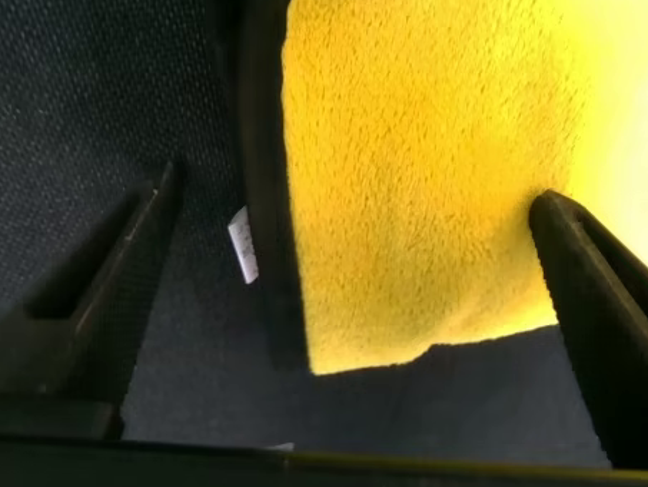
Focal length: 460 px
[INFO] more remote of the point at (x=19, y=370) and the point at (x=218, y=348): point at (x=218, y=348)
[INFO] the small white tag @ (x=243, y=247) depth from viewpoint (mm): 135
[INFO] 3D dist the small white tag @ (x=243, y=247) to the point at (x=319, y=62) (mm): 58
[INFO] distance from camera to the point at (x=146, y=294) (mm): 101
